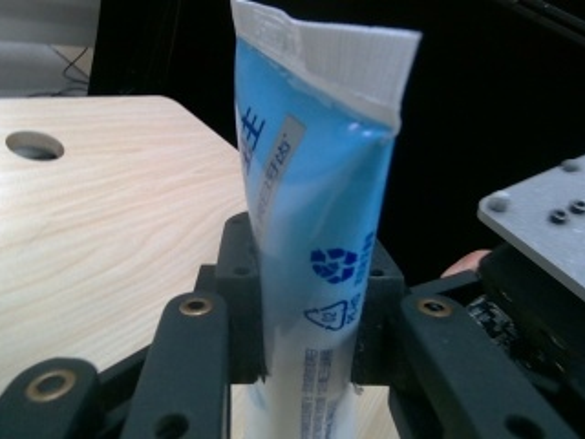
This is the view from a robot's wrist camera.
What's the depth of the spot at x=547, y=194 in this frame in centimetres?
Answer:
Its depth is about 13.9 cm.
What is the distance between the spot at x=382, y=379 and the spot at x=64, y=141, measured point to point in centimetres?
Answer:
Straight line: 40.7 cm.
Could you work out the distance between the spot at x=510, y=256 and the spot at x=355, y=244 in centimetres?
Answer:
Around 10.6 cm.
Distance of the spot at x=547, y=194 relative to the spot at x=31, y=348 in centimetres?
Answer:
It's about 26.9 cm.
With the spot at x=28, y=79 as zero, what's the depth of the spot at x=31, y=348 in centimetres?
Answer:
-137.4 cm.
